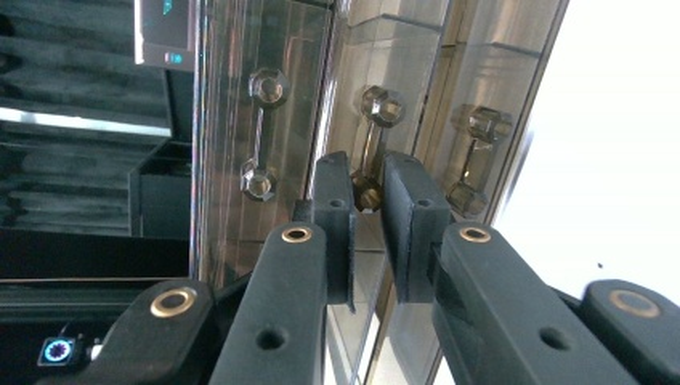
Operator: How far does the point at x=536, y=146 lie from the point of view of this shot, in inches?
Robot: approx. 4.5 in
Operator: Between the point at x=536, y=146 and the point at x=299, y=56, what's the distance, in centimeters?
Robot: approx. 8.2 cm
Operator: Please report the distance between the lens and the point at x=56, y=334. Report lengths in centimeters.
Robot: approx. 95.0 cm
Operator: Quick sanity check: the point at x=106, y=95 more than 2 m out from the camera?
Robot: no
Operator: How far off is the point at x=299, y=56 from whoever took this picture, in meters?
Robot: approx. 0.093 m
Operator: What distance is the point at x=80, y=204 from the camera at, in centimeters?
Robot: approx. 169.6 cm
